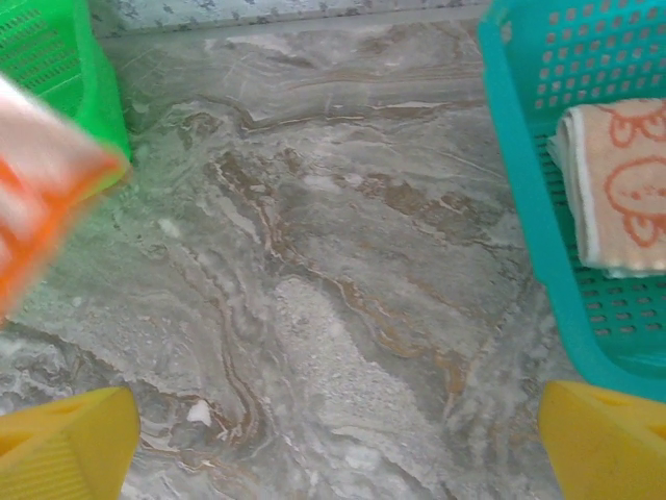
In the direction the gripper is pointing, how far off is the folded cream towel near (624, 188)? Round it. Tell me briefly.
=> Still 7 inches.
Say whether the arm needs to shift left or right to align with the folded cream towel. Tell me briefly.
=> The answer is right.
